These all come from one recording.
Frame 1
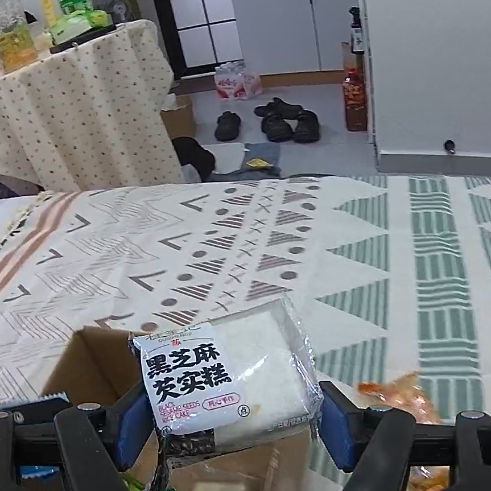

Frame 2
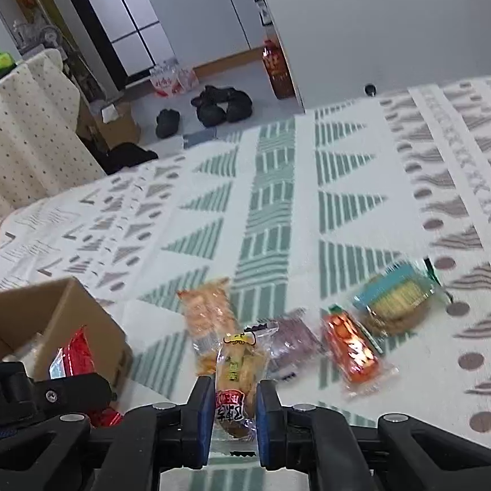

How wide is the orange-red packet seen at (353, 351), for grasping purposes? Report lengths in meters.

0.030 meters

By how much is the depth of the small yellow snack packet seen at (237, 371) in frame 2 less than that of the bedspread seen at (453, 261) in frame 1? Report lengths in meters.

0.267 meters

